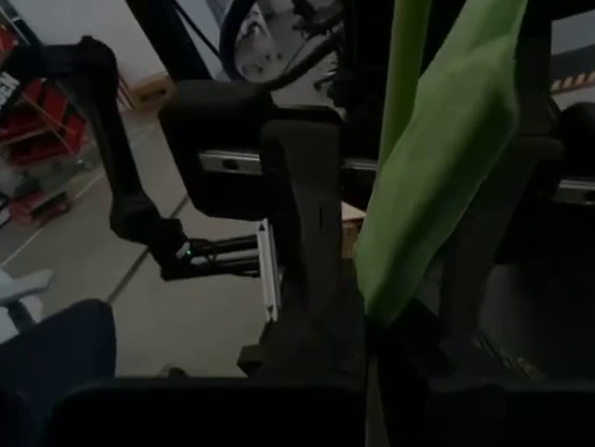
How far does the green stalk at (405, 75) lie from the point of view of this shot? Roughly is fine.
approximately 8 centimeters
Is the gap between the camera and the leaf at (446, 149) smaller than 10 centimeters? True or false?
true
depth of the surface at (42, 365)
Roughly is fine.
approximately 103 centimeters
Camera-to-surface at (458, 353) range? Roughly is fine.
approximately 6 centimeters
